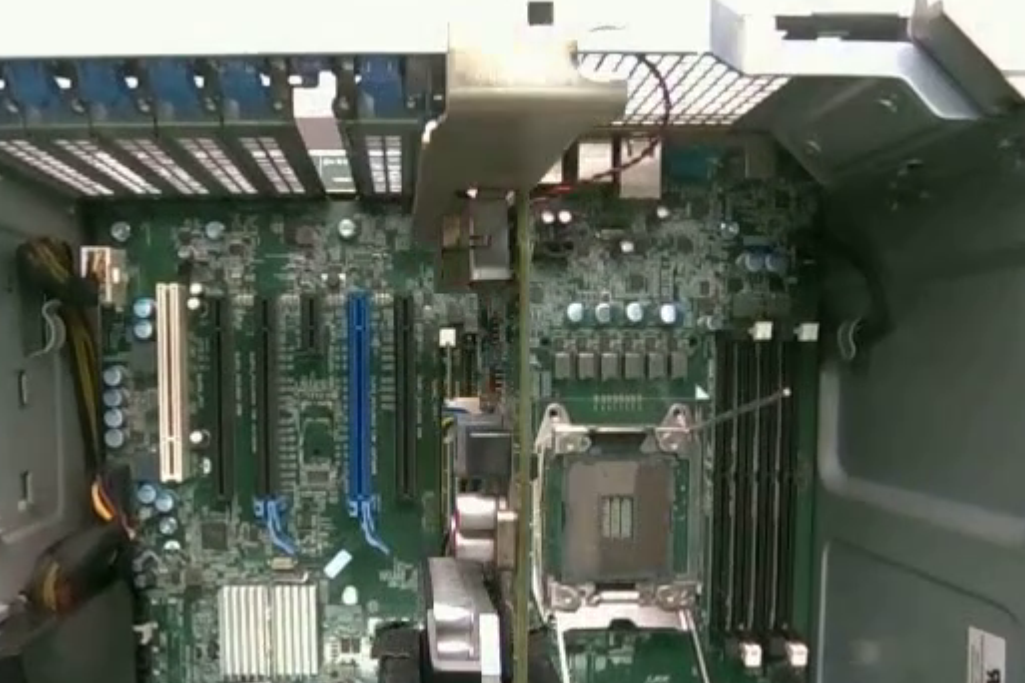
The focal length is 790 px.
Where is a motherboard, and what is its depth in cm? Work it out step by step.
Pixel: (300, 374)
Edges: (108, 456), (809, 429)
Span in the image = √((809 − 108)² + (456 − 429)²) = 702 px
Actual span ≈ 31.3 cm
Depth = focal length × actual span ÷ span in the image = 790 × 31.3 ÷ 702 = 35.2 cm
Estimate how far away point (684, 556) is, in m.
0.353
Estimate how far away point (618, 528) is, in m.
0.352
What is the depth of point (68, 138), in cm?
25.0
